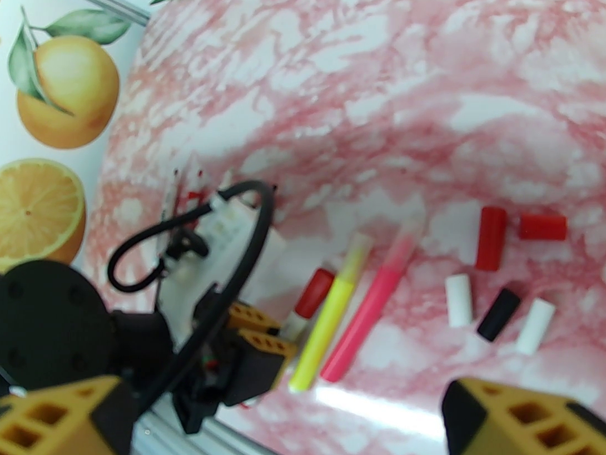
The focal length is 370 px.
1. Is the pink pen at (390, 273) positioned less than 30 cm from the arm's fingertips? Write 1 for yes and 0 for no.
1
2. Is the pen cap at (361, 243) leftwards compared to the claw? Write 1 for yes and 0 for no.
0
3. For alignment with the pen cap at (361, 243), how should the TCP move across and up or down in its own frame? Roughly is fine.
5 cm right, 4 cm down
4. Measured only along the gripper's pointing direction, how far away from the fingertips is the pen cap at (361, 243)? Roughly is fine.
Roughly 17 cm
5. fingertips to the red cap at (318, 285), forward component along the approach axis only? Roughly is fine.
Roughly 16 cm
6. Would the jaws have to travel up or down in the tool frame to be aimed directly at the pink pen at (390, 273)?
Down
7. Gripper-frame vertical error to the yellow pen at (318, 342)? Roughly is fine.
11 cm down
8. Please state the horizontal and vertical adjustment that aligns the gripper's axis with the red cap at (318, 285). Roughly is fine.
2 cm right, 8 cm down
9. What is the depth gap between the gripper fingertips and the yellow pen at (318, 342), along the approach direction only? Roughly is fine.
Roughly 14 cm
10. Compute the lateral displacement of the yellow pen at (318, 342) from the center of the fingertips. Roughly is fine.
2 cm right
